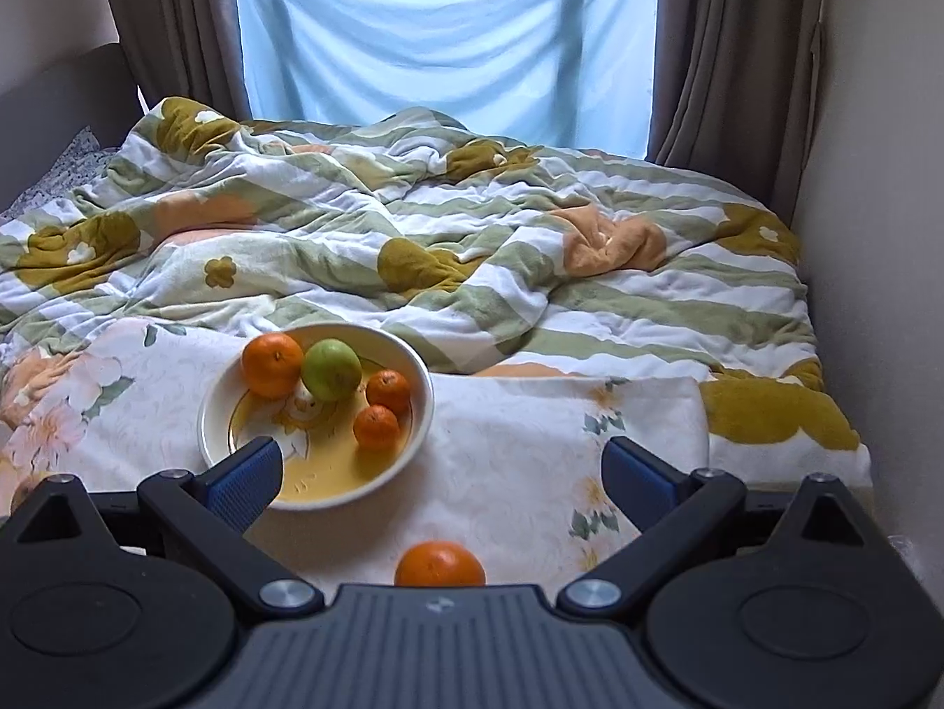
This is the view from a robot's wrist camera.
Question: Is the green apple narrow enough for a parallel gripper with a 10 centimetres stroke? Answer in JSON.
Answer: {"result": true}

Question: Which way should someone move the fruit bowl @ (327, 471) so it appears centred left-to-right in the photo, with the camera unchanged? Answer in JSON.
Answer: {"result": "right"}

